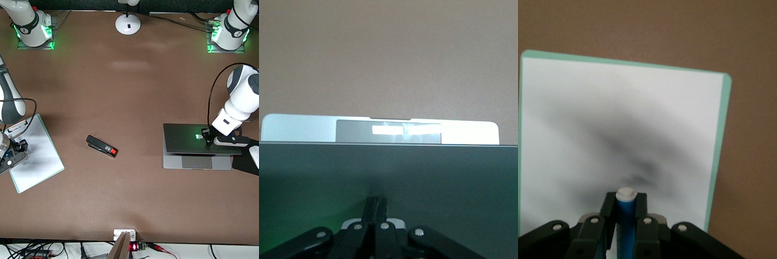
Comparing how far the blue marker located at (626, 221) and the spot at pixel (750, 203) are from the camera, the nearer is the blue marker located at (626, 221).
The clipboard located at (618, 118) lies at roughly 22cm from the camera.
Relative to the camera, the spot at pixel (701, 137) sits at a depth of 23cm.
